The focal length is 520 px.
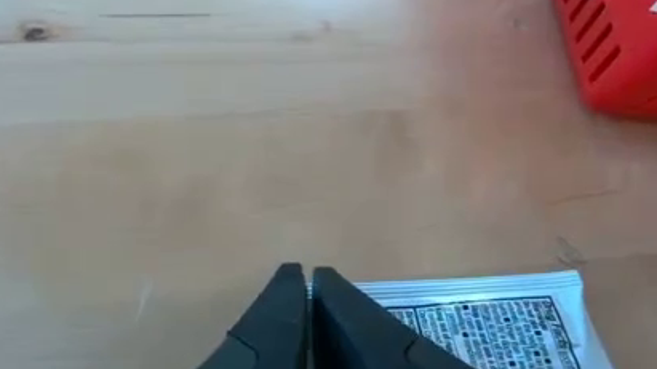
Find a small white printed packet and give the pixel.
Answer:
(501,339)

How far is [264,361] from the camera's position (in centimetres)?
6.4

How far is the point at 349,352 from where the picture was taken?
0.07 m

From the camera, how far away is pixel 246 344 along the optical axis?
0.230ft

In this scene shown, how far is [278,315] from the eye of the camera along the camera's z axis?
0.261ft

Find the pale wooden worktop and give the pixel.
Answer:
[69, 155]

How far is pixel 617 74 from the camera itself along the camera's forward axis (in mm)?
164
